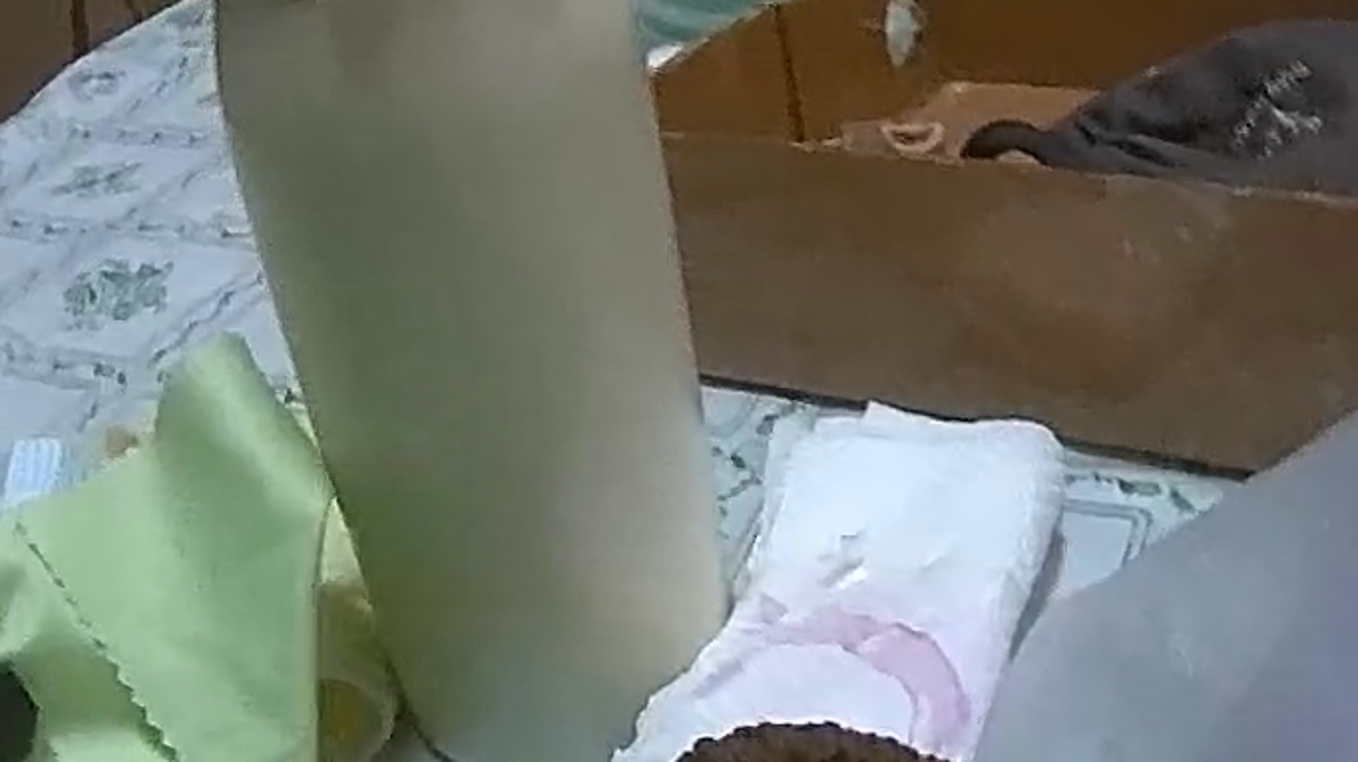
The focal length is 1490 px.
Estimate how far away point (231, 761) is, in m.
0.212
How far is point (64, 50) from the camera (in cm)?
152.1
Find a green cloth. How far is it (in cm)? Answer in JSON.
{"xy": [154, 625], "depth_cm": 21.9}
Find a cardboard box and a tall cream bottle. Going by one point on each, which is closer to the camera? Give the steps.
Cardboard box: at (1010, 307), depth ≈ 30.6 cm
Tall cream bottle: at (472, 247), depth ≈ 20.9 cm
Depths: 20.9 < 30.6
Closer: tall cream bottle
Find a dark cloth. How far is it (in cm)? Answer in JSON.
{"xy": [1289, 108], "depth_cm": 37.8}
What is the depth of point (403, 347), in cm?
21.8
